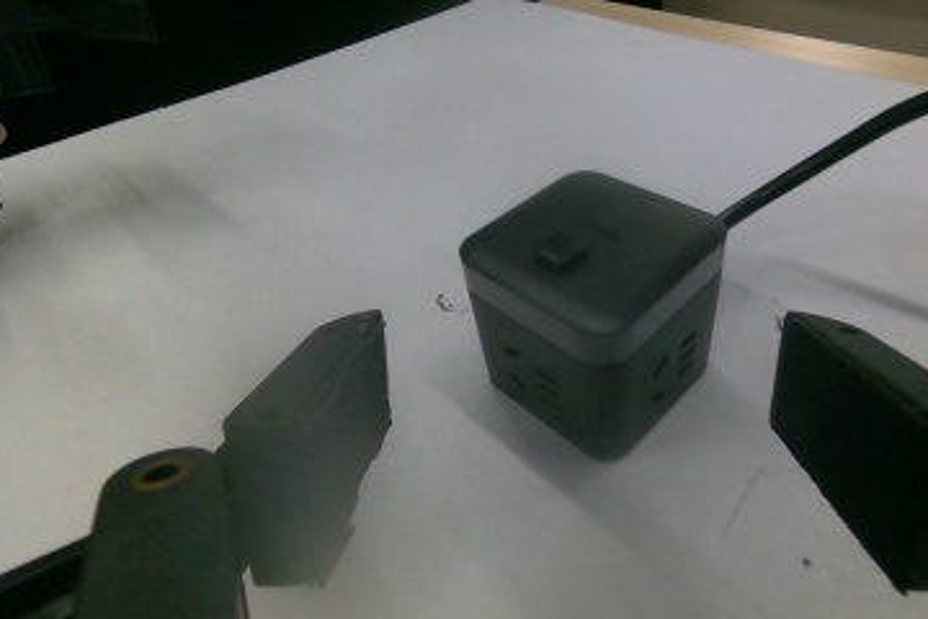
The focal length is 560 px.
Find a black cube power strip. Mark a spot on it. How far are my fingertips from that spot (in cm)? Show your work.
Where the fingertips would meet: at (574, 341), depth ~ 11.2 cm
Black cube power strip: at (594, 264), depth ~ 14.9 cm
Forward = object depth - fingertip depth = 14.9 - 11.2 = 3.7 cm
Right of the fingertips ~ 0.8 cm
Down from the fingertips ~ -1.8 cm
Distance = sqrt(forward**2 + right**2 + down**2) = sqrt(3.7**2 + 0.8**2 + (-1.8)**2) = 4.2 cm
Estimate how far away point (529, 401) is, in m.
0.180
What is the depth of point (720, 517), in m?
0.154
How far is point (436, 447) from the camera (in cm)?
18.1
